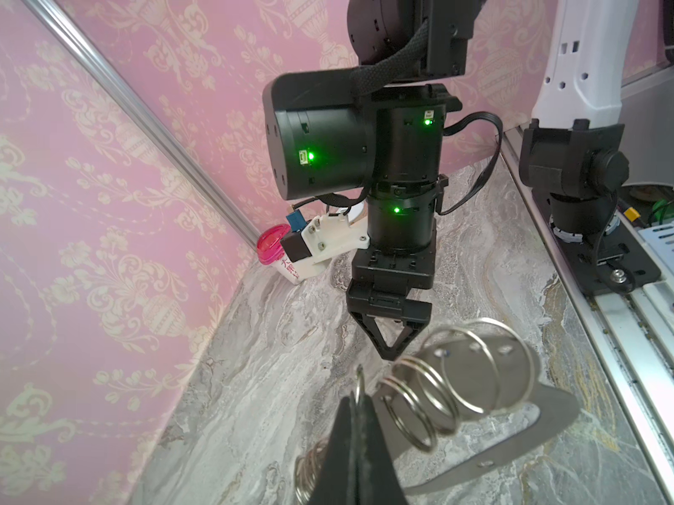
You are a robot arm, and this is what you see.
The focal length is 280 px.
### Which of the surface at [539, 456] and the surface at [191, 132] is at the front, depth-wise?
the surface at [539, 456]

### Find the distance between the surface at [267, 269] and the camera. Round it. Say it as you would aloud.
seventy-eight centimetres

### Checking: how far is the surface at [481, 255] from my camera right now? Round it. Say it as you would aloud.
forty-two centimetres

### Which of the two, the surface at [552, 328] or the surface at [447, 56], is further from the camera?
the surface at [552, 328]

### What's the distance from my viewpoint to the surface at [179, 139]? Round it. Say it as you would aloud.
seventy-seven centimetres

